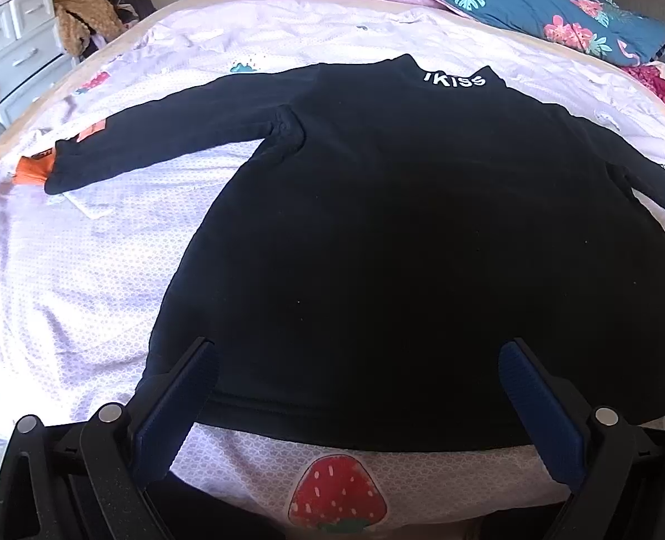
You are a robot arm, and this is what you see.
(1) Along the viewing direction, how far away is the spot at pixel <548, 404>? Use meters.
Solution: 0.073m.
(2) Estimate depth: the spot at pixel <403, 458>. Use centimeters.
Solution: The spot at pixel <403, 458> sits about 16.3cm away.
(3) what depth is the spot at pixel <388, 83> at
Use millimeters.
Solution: About 384mm from the camera.
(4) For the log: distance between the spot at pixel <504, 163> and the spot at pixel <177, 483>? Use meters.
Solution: Straight line: 0.371m.
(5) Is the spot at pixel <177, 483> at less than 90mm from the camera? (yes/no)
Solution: no
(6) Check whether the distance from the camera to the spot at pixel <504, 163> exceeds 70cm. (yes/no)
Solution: no
